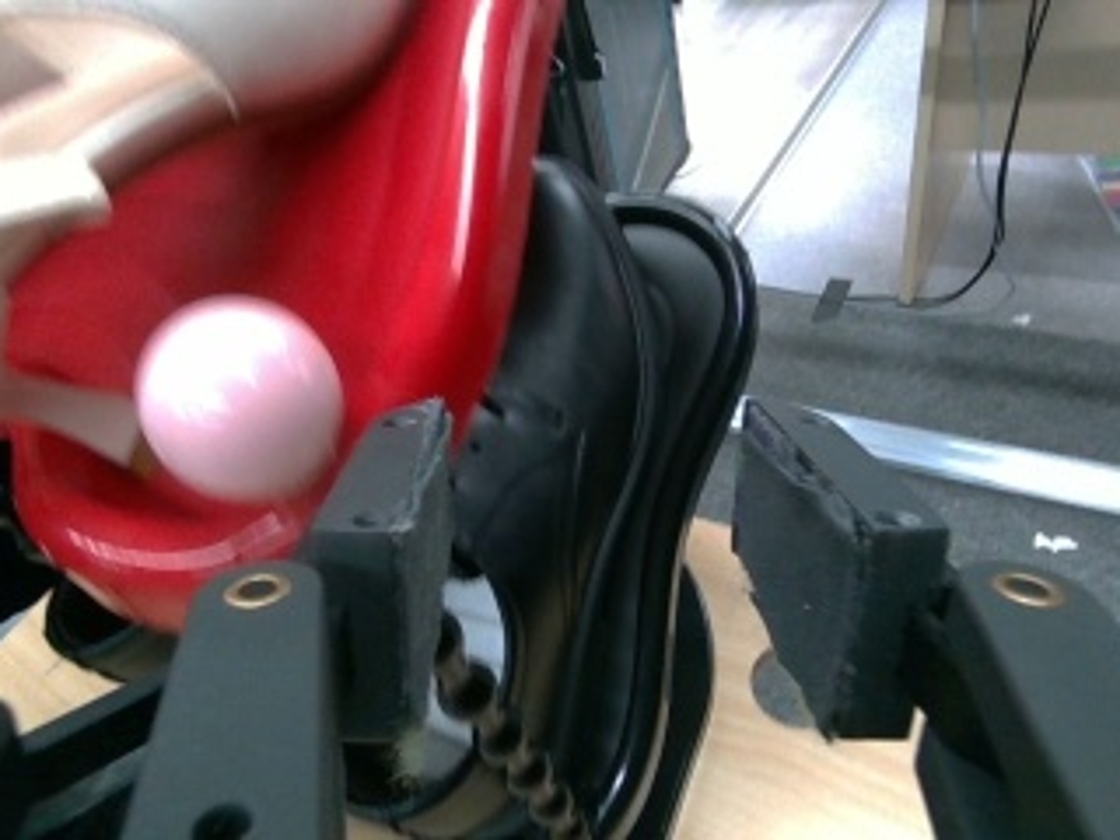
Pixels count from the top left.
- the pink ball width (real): 3.0 cm
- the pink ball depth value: 11.3 cm
